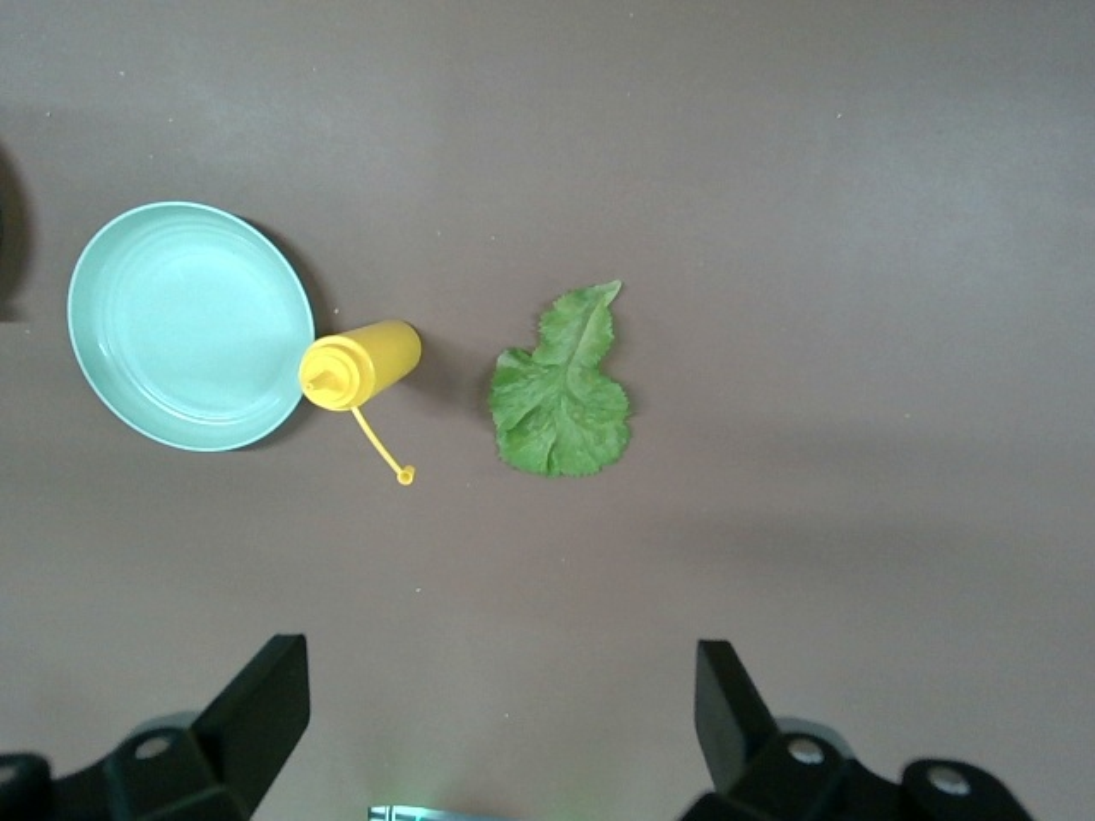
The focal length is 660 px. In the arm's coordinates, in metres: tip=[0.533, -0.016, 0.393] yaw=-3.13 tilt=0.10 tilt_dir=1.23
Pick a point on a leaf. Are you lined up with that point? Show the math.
Leaf: at (560, 411)
Going straight down, the gripper lands at: (550, 387)
Error right in the image ≈ 0.008 m
Error up in the image ≈ -0.020 m
Image right, in the arm's axes = (cos(yaw), sin(yaw)) = (cos(-3.13), sin(-3.13)) = (-1.000, -0.012)
Image up, in the arm's axes = (-sin(yaw), cos(yaw)) = (0.012, -1.000)
Move = error right × image right + error up × image up = 0.008 × (-1.000, -0.012) + (-0.020) × (0.012, -1.000) = (-0.008, 0.020) m
New position = tip + move = (0.533, -0.016) + (-0.008, 0.020) = (0.525, 0.004) m
Length of the move = √((-0.008)² + 0.020²) = 0.022 m
Lined up (within 0.02 m)? 0.022 ≥ 0.02, so no
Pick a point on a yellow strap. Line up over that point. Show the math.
Yellow strap: at (404, 474)
Going straight down, the gripper lands at: (550, 387)
Error right in the image ≈ -0.092 m
Error up in the image ≈ -0.036 m
Image right, in the arm's axes = (cos(yaw), sin(yaw)) = (cos(-3.13), sin(-3.13)) = (-1.000, -0.012)
Image up, in the arm's axes = (-sin(yaw), cos(yaw)) = (0.012, -1.000)
Move = error right × image right + error up × image up = -0.092 × (-1.000, -0.012) + (-0.036) × (0.012, -1.000) = (0.092, 0.037) m
New position = tip + move = (0.533, -0.016) + (0.092, 0.037) = (0.625, 0.021) m
Length of the move = √(0.092² + 0.037²) = 0.099 m
Lined up to begin with (within 0.02 m)? 0.099 ≥ 0.02, so no
